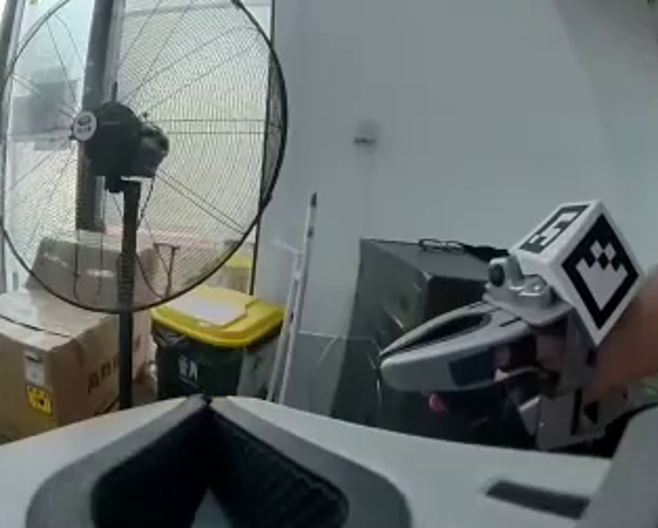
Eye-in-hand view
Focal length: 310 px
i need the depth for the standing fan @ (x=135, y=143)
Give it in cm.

Its depth is about 54.7 cm.

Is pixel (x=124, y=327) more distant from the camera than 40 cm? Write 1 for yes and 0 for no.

1

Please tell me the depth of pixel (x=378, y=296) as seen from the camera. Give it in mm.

793 mm from the camera.

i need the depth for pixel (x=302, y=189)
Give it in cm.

Somewhere near 119.7 cm.

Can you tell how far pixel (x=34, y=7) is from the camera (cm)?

It's 101.7 cm away.

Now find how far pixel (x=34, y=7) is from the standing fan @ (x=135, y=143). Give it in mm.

Roughly 1944 mm in a straight line.

